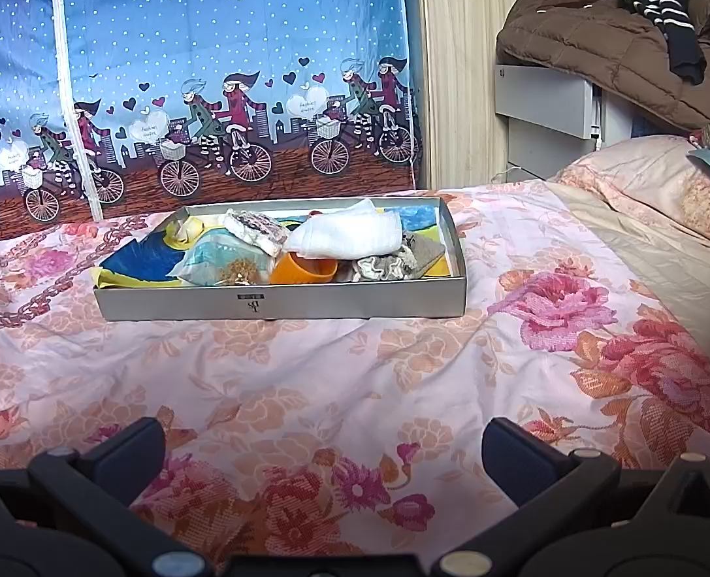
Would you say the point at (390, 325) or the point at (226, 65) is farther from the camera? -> It's the point at (226, 65).
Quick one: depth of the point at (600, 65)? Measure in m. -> It's about 0.764 m away.
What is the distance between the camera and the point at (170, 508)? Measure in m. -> About 0.261 m from the camera.
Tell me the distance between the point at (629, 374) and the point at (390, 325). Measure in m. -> Close to 0.207 m.
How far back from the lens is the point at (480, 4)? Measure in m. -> About 1.116 m.
